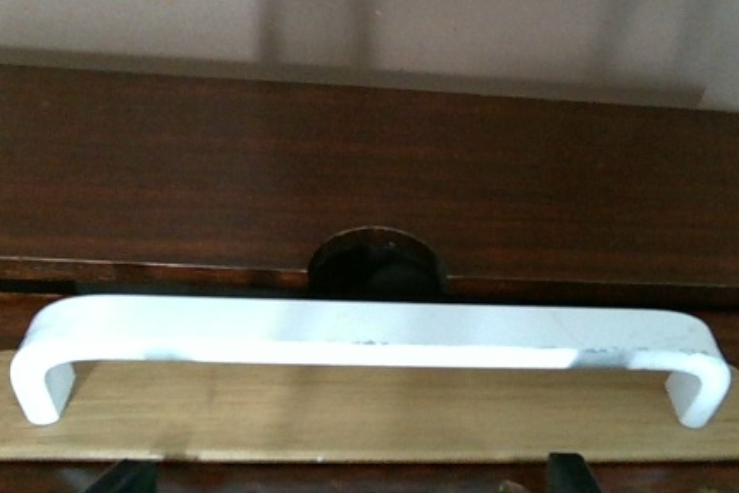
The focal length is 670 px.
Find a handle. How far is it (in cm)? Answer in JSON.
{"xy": [372, 333], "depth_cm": 14.4}
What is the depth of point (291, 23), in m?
0.26
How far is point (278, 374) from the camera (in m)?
0.17
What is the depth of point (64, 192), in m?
0.20
